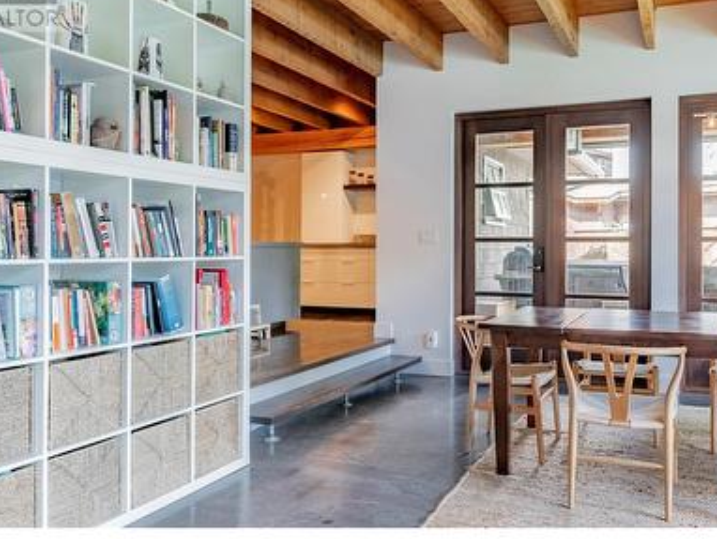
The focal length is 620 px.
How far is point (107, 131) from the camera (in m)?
2.60
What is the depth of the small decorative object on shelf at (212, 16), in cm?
315.0
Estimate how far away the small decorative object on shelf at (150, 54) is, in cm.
280.3
